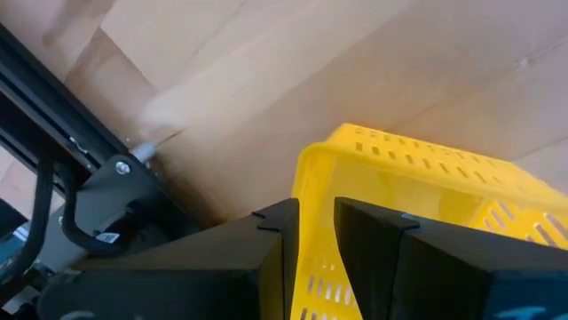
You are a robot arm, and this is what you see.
(1) the depth at the spot at x=493, y=97 (inches)? Reply in plain English.
Solution: Measured from the camera, the spot at x=493, y=97 is 5.3 in away.
(2) Depth estimate for the spot at x=164, y=12, please. Measure in inches. Reply in plain English.
Solution: Looking through the camera, the spot at x=164, y=12 is about 6.3 in away.
(3) Looking at this photo, what's the depth of the spot at x=550, y=133 (inches)? Reply in plain English.
Solution: Seen from the camera, the spot at x=550, y=133 lies at a depth of 5.4 in.
(4) Can you estimate how far the spot at x=164, y=12 is from the spot at x=550, y=133 (inches)? Reply in plain English.
Solution: A string stretched from the spot at x=550, y=133 to the spot at x=164, y=12 would measure 8.3 in.
(5) Let me know the depth of the spot at x=232, y=151. Measure in inches. Reply in plain English.
Solution: The estimated depth of the spot at x=232, y=151 from the camera is 8.0 in.
(6) Measure the straight-line distance from the spot at x=82, y=89 to the spot at x=232, y=151. Measure in inches. Reply in plain English.
Solution: The spot at x=82, y=89 and the spot at x=232, y=151 are 4.7 in apart.
(7) What is the depth value of the spot at x=259, y=168 (inches)? Reply in plain English.
Solution: Looking through the camera, the spot at x=259, y=168 is about 8.1 in away.
(8) How far is the spot at x=168, y=152 from where the picture was taken (inches)? Reply in plain English.
Solution: The spot at x=168, y=152 sits 8.7 in from the camera.
